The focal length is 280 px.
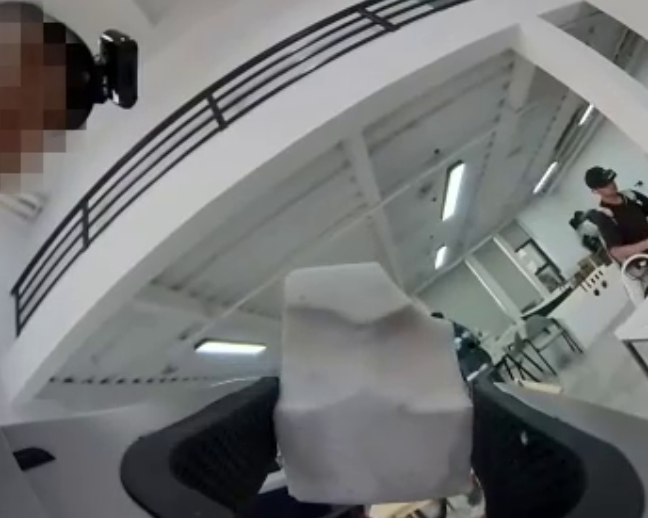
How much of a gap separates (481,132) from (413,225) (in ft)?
4.932

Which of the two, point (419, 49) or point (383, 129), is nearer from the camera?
point (419, 49)

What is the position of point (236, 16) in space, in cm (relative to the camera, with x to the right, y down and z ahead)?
(-105.1, -262.3, 249.7)

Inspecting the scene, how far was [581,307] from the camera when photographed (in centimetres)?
289.6

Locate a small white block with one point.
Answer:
(372, 400)

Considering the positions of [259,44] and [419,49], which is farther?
[259,44]

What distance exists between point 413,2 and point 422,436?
2.977 m

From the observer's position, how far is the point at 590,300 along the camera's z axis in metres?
2.863

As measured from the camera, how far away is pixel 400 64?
1408 millimetres

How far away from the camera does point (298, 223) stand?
8.022 feet

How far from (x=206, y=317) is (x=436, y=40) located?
9.250ft

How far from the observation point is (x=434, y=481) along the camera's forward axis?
0.086 metres

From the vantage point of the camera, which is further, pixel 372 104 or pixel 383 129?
pixel 383 129

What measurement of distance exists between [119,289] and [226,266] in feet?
3.125

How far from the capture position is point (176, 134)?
2.010 meters

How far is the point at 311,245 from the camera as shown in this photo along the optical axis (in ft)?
9.438

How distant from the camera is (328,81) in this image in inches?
59.69

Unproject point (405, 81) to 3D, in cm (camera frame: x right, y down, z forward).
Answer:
(44.6, -101.9, 140.8)
